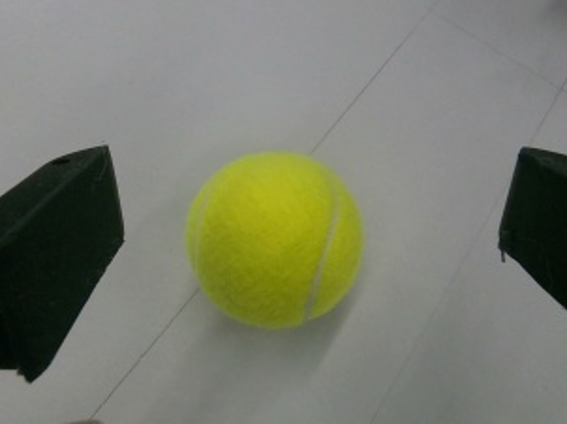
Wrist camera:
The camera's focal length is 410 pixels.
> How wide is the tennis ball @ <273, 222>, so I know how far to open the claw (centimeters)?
about 6.1 centimeters
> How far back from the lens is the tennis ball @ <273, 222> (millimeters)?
about 128 millimeters
